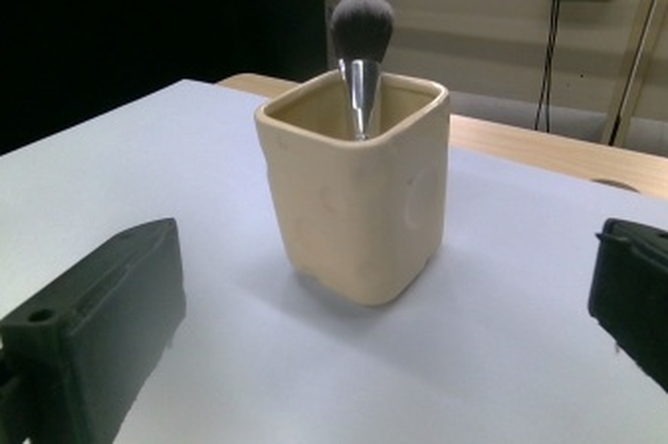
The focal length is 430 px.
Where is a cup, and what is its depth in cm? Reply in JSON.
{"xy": [357, 207], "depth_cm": 19.9}
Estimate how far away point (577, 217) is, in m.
0.29
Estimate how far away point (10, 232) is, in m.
0.35
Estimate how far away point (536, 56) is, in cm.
131.0
